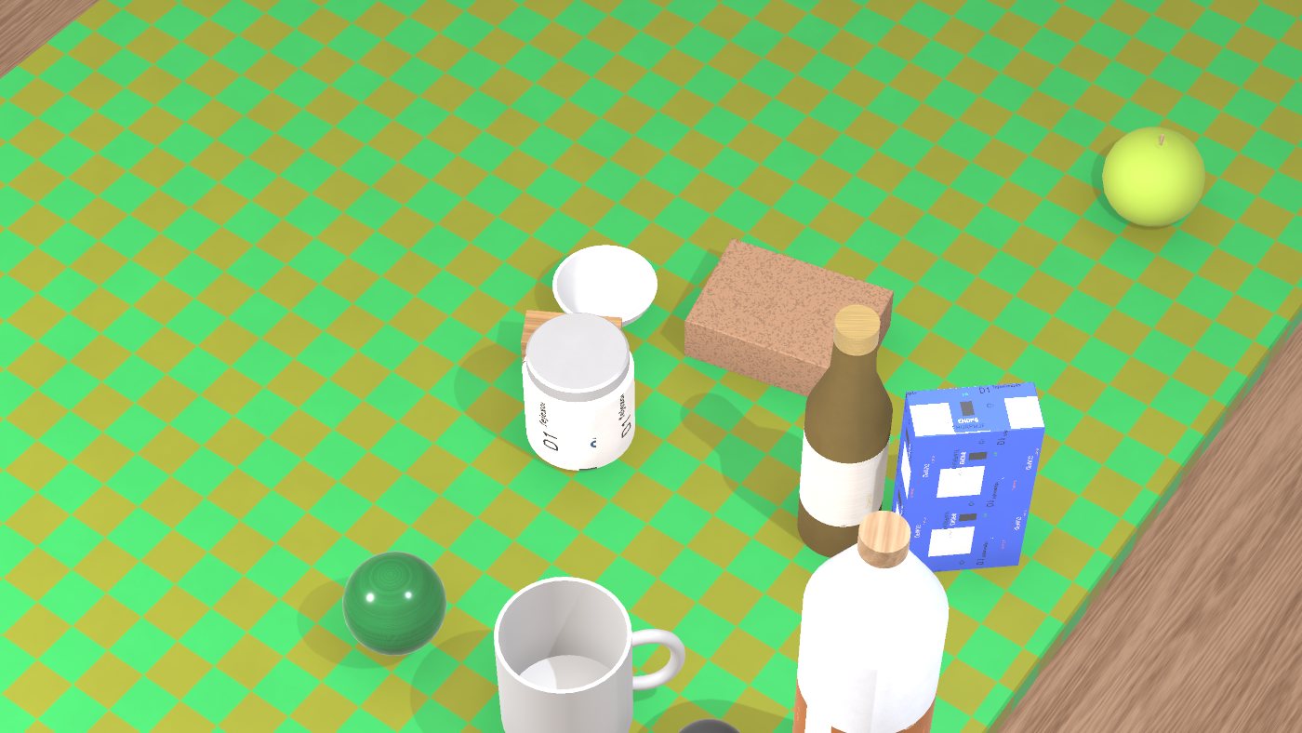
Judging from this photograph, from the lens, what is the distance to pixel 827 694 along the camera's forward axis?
1.520 m

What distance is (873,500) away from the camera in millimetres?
1768

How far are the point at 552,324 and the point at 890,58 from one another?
47.7 cm

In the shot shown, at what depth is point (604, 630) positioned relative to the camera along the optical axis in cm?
171.2

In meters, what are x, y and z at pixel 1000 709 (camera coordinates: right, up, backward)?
(0.242, -0.237, -1.730)

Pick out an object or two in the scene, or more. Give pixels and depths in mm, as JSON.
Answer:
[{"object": "ball", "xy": [394, 603], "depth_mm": 1707}, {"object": "mug", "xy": [570, 654], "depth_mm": 1753}]

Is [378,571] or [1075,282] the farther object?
[1075,282]

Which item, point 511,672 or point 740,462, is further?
point 740,462

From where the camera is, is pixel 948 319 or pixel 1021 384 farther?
pixel 948 319

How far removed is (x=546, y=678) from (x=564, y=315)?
0.269m

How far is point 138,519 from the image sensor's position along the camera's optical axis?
6.015ft

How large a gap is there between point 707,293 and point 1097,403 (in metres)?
0.308

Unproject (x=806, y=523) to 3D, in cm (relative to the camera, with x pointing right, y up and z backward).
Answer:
(11.2, -11.3, -179.8)

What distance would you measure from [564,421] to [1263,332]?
21.99 inches

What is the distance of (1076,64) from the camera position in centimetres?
213.0

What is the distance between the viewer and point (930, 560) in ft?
5.869

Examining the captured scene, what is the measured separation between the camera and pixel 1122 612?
103.19 inches

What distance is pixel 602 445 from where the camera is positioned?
183.5cm
